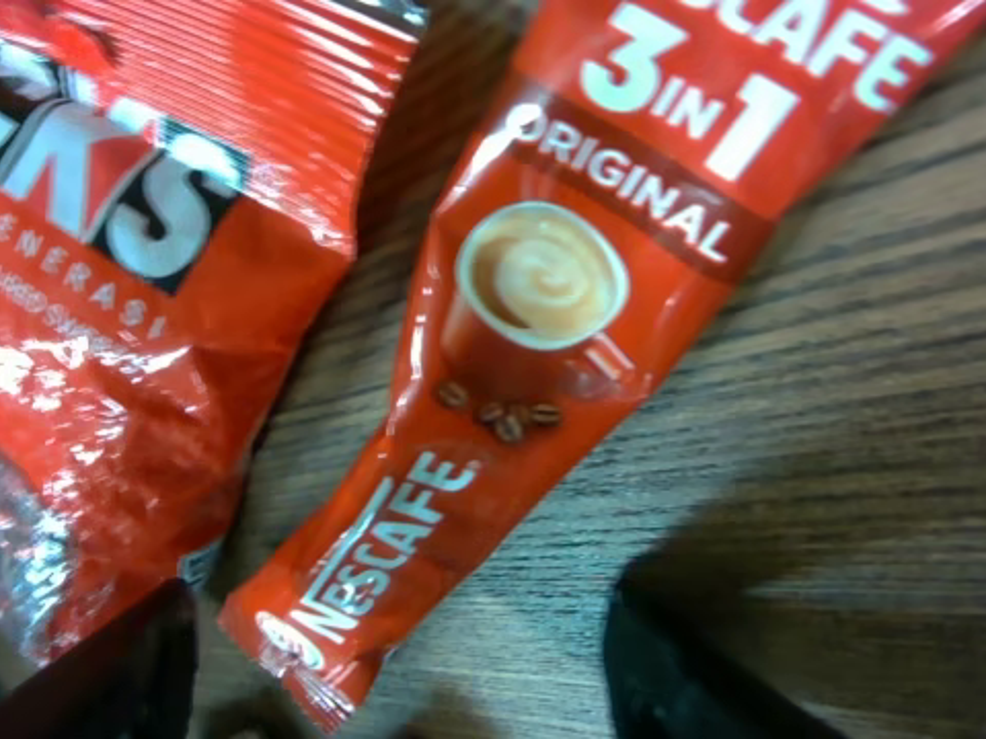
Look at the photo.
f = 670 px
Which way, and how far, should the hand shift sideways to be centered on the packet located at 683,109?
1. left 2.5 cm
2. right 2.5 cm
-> 2.
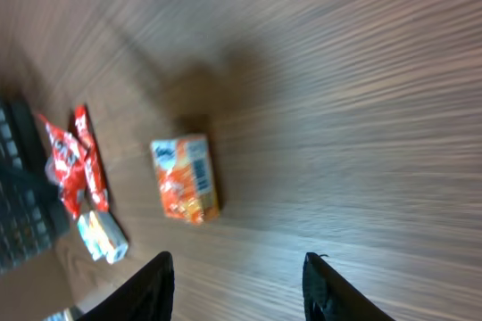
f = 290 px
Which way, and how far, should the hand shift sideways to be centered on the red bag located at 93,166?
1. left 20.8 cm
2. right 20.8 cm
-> 1.
